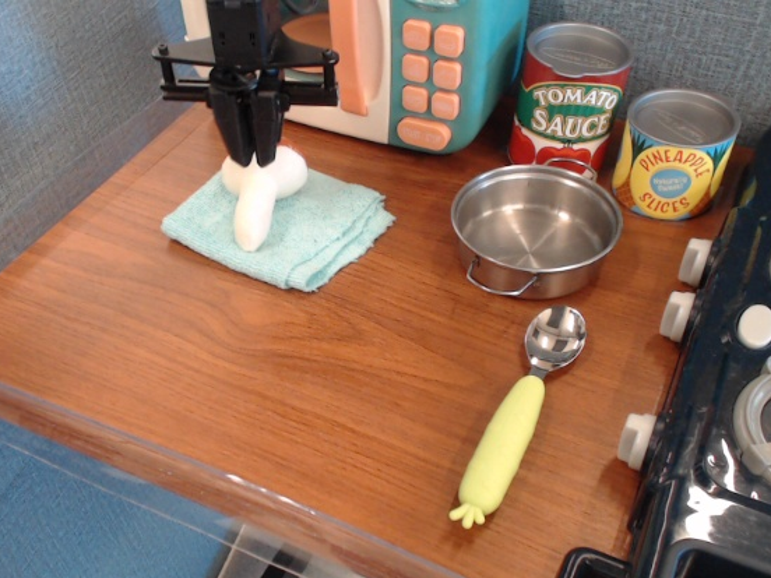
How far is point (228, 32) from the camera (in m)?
0.447
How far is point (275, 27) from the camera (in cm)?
47.6
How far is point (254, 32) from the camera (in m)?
0.446
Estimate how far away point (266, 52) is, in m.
0.456
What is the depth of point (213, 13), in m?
0.440
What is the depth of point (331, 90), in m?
0.475
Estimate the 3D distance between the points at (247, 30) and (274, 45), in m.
0.031
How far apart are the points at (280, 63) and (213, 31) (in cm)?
3.9
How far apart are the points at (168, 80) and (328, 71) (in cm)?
9.3
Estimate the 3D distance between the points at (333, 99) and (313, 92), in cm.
1.2
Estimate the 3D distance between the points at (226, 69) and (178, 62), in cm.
2.9
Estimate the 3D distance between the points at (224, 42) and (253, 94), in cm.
3.7
